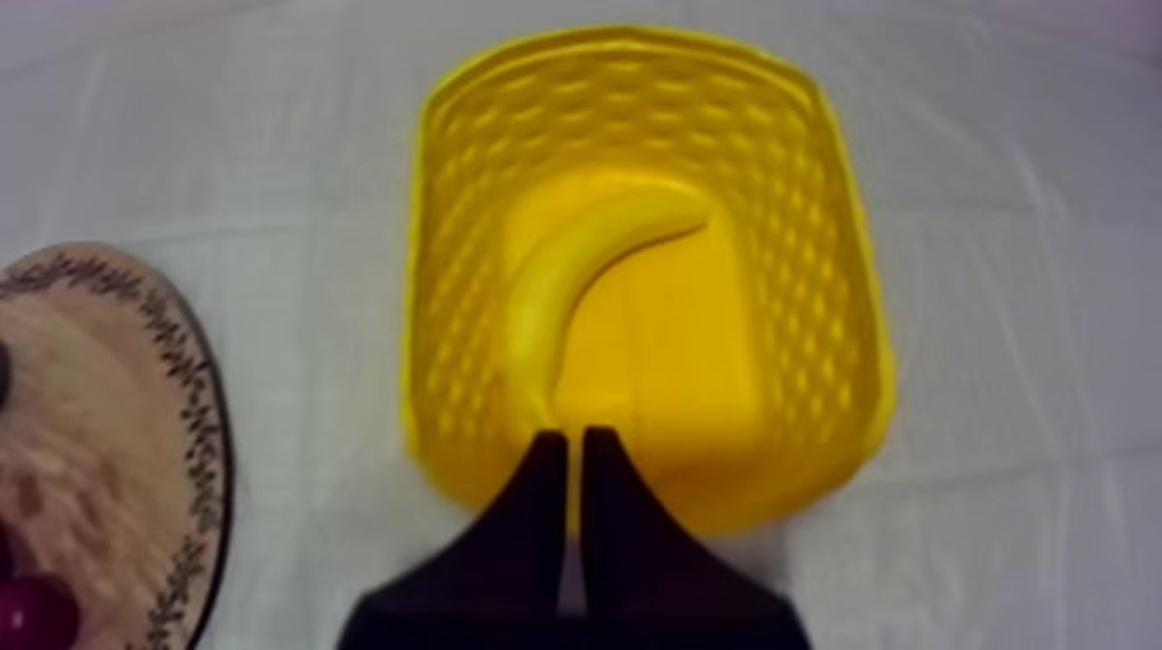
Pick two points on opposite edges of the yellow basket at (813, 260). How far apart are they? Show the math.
Real size ≈ 17.7 cm
Opposite edges: (406, 269), (879, 292)
Size in pixels = √((879 - 406)² + (292 - 269)²) = 474 px
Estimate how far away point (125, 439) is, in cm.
30.3
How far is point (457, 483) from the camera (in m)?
0.218
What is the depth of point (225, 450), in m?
0.308
